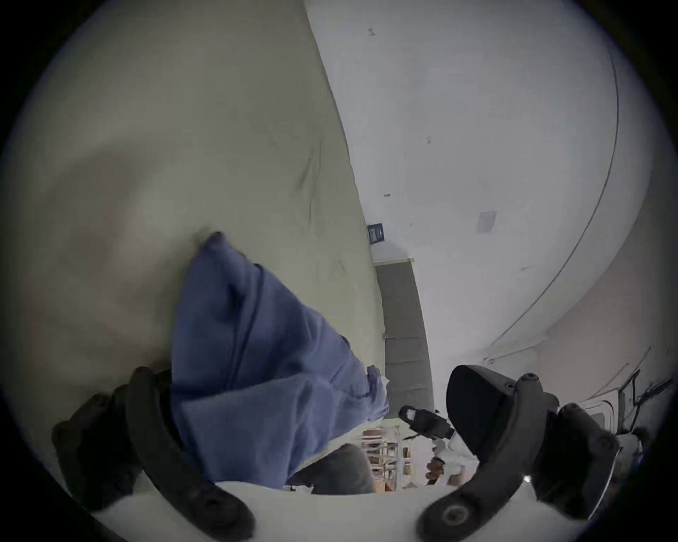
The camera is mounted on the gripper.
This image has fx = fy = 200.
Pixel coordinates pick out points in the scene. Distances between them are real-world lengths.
- Compute the norm of the vector from point 384,373 to point 272,218.
- about 111.5 cm
- I need to know which of point 322,127 and point 205,144 is farther from the camera.
- point 322,127
- Tell me the distance from the viewpoint to point 384,373.
- about 103.7 cm
- Which is nearer to the camera, would you say: point 257,156 or point 384,269?
- point 257,156
